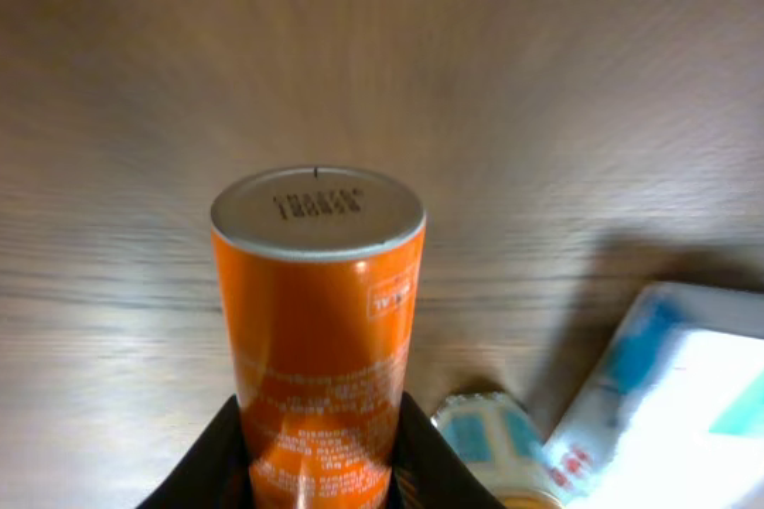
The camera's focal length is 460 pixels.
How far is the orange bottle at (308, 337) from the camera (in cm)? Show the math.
True size ≈ 2.4 cm
Edge pixels: (229, 337), (408, 337)
Size in the image = 408 − 229 = 179 px
Distance = focal length × true size / size in the image = 460 × 2.4 / 179 = 6.2 cm
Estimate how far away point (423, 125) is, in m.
0.13
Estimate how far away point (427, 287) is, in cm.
15.4
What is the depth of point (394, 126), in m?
0.13
